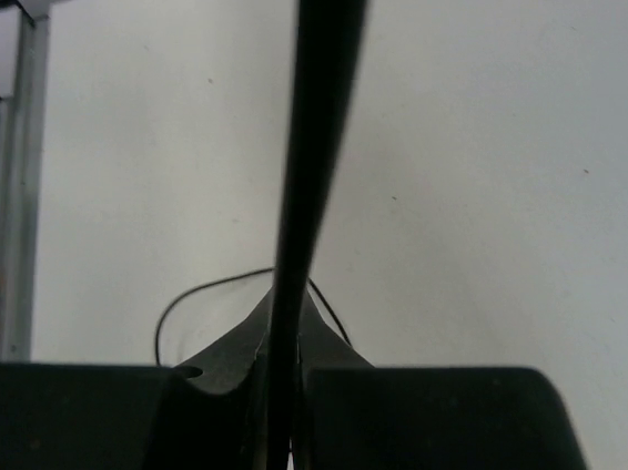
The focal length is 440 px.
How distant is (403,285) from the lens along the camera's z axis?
36.9cm

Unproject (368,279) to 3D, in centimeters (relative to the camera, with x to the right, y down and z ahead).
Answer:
(4.7, 3.9, 37.4)

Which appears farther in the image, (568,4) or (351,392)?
(568,4)

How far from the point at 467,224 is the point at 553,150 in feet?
0.39

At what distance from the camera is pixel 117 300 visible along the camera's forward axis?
1.289ft

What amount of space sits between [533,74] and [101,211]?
1.551ft

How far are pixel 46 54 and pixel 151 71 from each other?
0.18 m

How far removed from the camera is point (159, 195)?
44.5 centimetres

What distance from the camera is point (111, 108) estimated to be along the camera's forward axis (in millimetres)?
516

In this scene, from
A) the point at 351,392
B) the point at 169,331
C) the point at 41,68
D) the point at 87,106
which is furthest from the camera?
the point at 41,68

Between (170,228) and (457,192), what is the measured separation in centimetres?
27.7

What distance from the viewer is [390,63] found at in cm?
49.4

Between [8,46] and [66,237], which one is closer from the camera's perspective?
[66,237]

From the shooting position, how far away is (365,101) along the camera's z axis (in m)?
0.47

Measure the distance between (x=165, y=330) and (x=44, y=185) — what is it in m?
0.24

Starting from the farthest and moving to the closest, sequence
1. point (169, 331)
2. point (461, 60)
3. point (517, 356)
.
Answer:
point (461, 60)
point (169, 331)
point (517, 356)

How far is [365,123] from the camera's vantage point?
45.7cm

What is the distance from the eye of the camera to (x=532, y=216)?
385 mm

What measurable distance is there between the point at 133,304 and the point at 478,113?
38.4 cm

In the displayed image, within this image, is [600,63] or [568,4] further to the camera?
[568,4]

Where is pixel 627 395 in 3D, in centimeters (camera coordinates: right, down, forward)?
(22.5, 11.5, 30.9)

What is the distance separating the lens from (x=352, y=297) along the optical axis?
1.209 ft

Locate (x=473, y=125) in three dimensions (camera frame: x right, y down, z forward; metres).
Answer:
(0.159, -0.109, 0.439)
